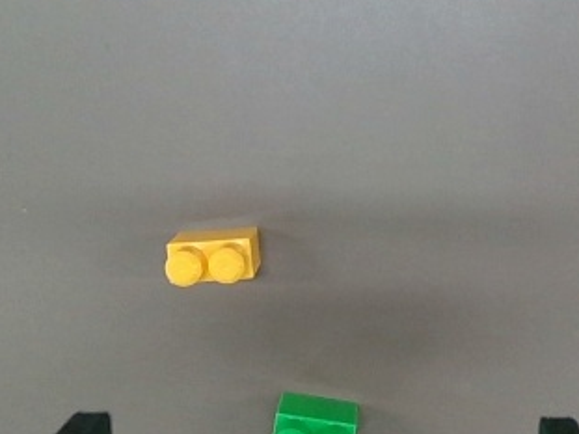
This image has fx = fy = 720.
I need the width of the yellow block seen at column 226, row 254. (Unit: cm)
3.8 cm
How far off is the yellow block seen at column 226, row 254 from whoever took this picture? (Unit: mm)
525 mm
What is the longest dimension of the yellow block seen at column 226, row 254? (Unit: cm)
6.5 cm
